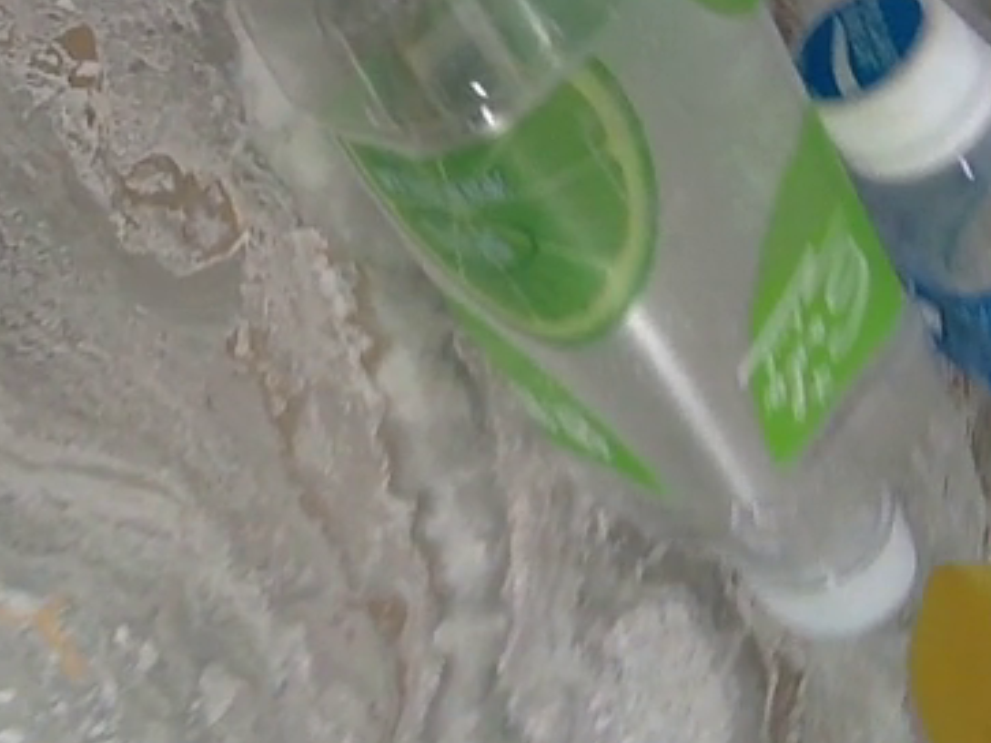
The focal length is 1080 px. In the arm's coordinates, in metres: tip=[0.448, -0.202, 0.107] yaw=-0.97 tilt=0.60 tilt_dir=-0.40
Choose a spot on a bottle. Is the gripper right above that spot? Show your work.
Bottle: at (522, 17)
Where the gripper would land: (108, 378)
Error right in the image ≈ 0.035 m
Error up in the image ≈ 0.053 m
Image right, in the arm's axes = (cos(yaw), sin(yaw)) = (cos(-0.97), sin(-0.97)) = (0.565, -0.825)
Image up, in the arm's axes = (-sin(yaw), cos(yaw)) = (0.825, 0.565)
Move = error right × image right + error up × image up = 0.035 × (0.565, -0.825) + 0.053 × (0.825, 0.565) = (0.064, 0.001) m
Target = tip + move = (0.448, -0.202) + (0.064, 0.001) = (0.512, -0.201) m
Length of the move = √(0.064² + 0.001²) = 0.064 m
Lined up (within 0.02 m)? 0.064 ≥ 0.02, so no
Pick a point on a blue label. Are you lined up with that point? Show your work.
Blue label: at (866, 36)
Where the gripper would land: (108, 378)
Error right in the image ≈ 0.125 m
Error up in the image ≈ 0.054 m
Image right, in the arm's axes = (cos(yaw), sin(yaw)) = (cos(-0.97), sin(-0.97)) = (0.565, -0.825)
Image up, in the arm's axes = (-sin(yaw), cos(yaw)) = (0.825, 0.565)
Move = error right × image right + error up × image up = 0.125 × (0.565, -0.825) + 0.054 × (0.825, 0.565) = (0.115, -0.073) m
Target = tip + move = (0.448, -0.202) + (0.115, -0.073) = (0.563, -0.275) m
Length of the move = √(0.115² + (-0.073)²) = 0.136 m
Lined up (within 0.02 m)? 0.136 ≥ 0.02, so no
